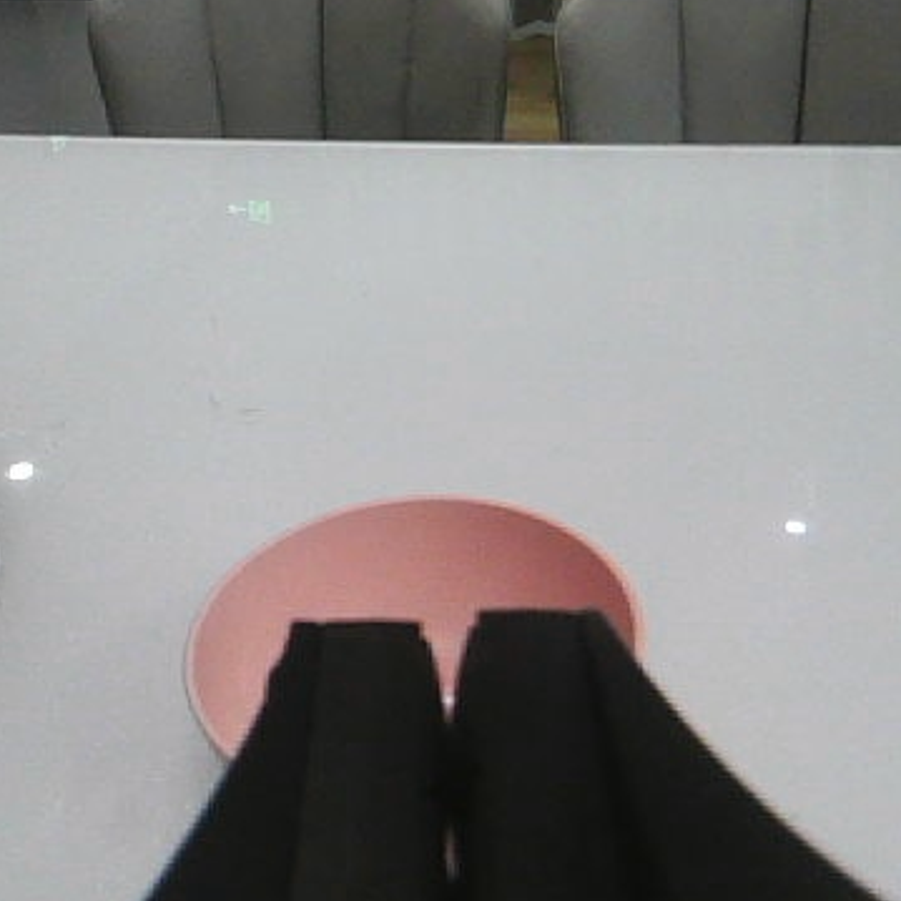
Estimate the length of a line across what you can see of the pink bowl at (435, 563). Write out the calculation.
Real size ≈ 13.7 cm
Edges: (185, 655), (606, 558)
Size in the image = √((606 − 185)² + (655 − 558)²) = 432 px
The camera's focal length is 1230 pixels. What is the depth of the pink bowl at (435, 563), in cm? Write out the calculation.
Depth = focal length × real size / size in the image = 1230 × 13.7 / 432 = 39.0 cm
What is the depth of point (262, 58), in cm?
139.7
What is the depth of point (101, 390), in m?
0.64
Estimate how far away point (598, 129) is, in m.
1.22
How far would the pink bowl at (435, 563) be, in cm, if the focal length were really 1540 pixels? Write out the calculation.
Depth = focal length × real size / size in the image = 1540 × 13.7 / 432 = 48.8 cm
